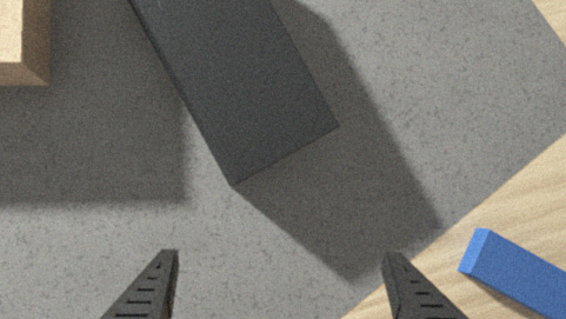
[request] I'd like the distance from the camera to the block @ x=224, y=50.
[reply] approx. 0.244 metres
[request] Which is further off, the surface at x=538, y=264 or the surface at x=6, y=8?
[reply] the surface at x=538, y=264
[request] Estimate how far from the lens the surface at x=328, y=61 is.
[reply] approx. 0.290 metres
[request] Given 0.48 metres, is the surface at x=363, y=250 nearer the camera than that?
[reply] yes
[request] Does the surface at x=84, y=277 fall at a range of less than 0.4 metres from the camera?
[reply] yes
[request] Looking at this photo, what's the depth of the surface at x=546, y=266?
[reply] approx. 0.290 metres
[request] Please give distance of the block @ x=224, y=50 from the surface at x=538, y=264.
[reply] approx. 0.194 metres
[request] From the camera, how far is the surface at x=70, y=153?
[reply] approx. 0.263 metres
